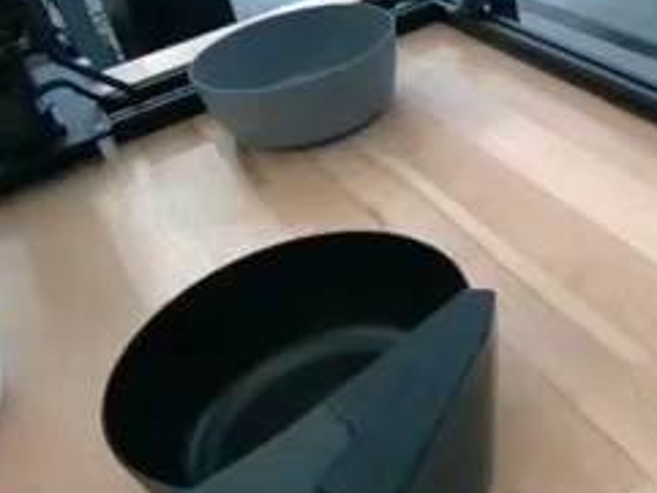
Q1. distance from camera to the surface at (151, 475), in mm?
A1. The depth is 377 mm.

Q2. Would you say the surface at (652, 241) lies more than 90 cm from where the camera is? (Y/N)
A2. N

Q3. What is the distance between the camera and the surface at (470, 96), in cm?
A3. It's 68 cm away.

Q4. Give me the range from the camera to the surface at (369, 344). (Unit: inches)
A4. 18 in.

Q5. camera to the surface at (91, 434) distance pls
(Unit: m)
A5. It's about 0.47 m away.

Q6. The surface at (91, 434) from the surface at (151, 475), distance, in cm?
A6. ~11 cm

